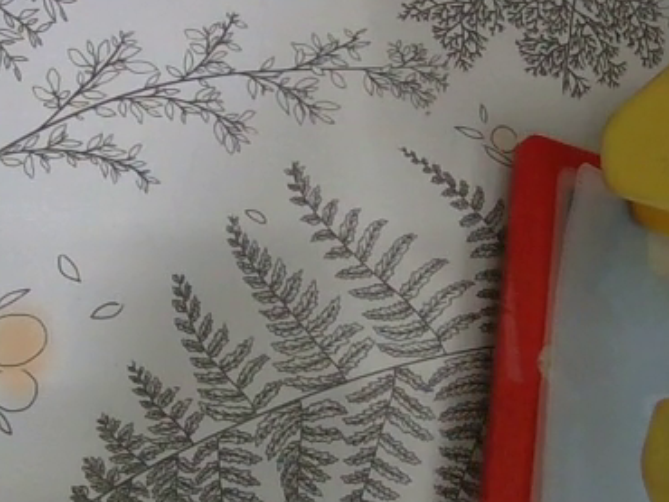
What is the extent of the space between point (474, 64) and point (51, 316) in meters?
0.121

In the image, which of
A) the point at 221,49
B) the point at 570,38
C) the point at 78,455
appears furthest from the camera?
the point at 570,38

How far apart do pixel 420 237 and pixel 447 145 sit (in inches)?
0.99

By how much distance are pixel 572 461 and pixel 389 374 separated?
43 mm

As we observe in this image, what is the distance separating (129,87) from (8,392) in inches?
2.82

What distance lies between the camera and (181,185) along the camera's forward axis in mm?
158

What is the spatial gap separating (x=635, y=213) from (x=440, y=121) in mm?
52

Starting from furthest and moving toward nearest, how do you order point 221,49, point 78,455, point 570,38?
1. point 570,38
2. point 221,49
3. point 78,455

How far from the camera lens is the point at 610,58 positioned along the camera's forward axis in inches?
7.69

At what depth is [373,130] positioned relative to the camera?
0.173 meters

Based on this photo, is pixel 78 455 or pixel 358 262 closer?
pixel 78 455

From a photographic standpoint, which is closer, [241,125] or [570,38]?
[241,125]

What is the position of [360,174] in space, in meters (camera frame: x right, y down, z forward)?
(0.006, -0.019, 0.171)

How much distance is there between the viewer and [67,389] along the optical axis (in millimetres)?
146

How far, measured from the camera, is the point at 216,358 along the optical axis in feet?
0.510

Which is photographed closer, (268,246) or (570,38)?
(268,246)

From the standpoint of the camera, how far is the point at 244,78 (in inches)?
6.53

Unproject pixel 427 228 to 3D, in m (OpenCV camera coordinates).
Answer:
(0.022, -0.006, 0.173)

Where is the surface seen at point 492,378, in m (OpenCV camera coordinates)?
(0.036, 0.029, 0.167)

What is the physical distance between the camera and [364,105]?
173 mm

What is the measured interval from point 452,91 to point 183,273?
8.3 centimetres

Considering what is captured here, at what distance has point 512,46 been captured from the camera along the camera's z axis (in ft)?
0.616

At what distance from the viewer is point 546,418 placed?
162 mm
